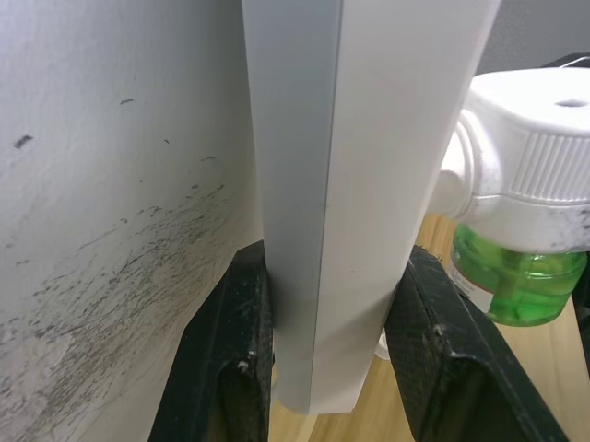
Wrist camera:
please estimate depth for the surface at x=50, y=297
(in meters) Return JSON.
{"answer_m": 0.068}
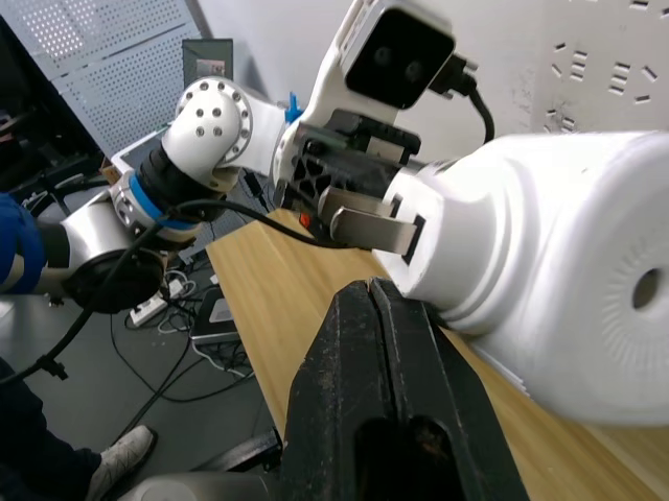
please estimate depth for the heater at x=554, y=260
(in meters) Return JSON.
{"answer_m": 0.066}
